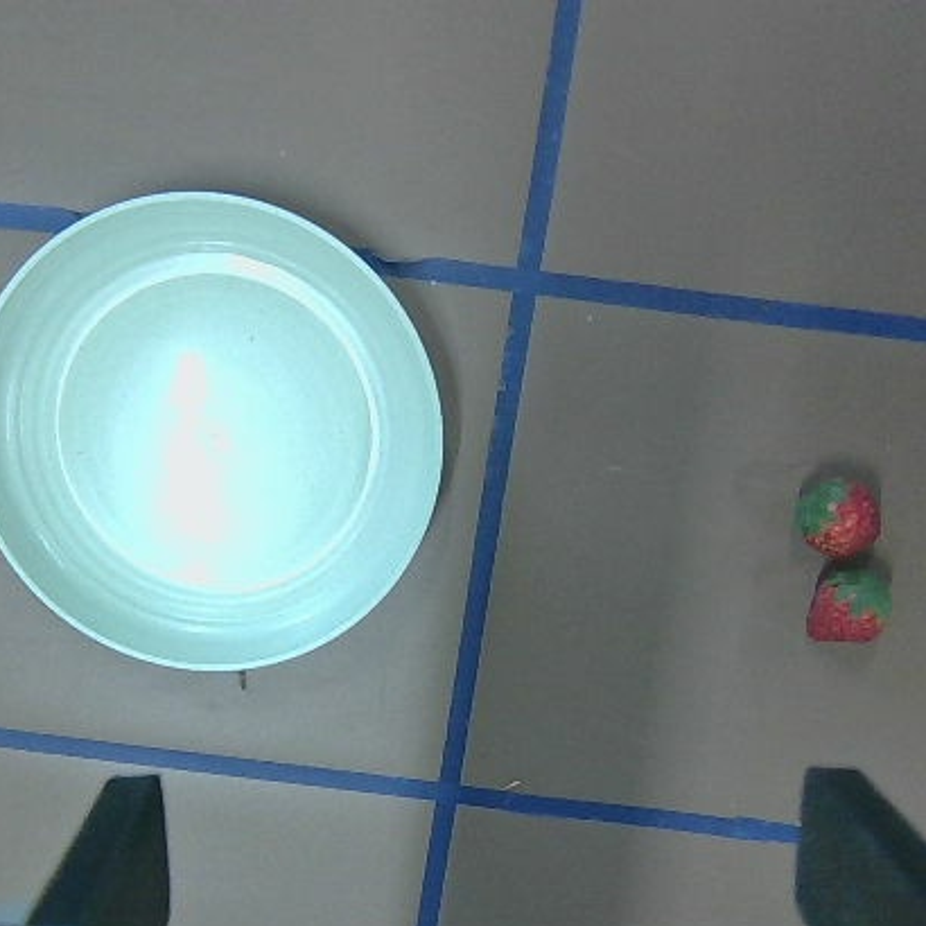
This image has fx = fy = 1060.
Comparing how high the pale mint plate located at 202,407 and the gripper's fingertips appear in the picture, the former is higher.
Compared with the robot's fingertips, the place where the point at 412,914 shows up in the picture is lower.
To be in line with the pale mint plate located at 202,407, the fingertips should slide 10 centimeters left.
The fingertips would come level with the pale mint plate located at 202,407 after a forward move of 30 centimeters.
